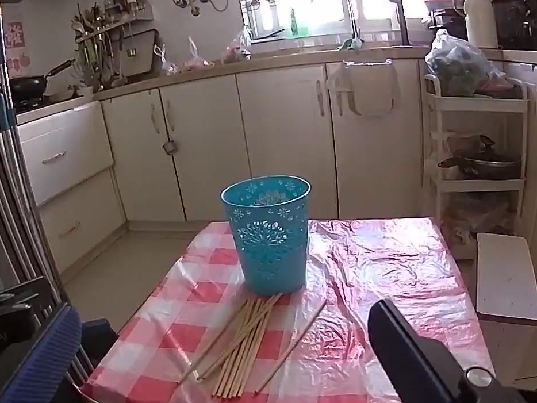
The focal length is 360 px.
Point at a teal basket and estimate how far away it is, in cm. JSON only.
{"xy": [268, 210], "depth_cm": 46.6}
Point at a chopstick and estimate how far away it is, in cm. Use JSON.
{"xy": [309, 324], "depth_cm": 45.3}
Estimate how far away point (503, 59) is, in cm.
94.4
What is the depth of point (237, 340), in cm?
44.4
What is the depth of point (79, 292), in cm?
140.8
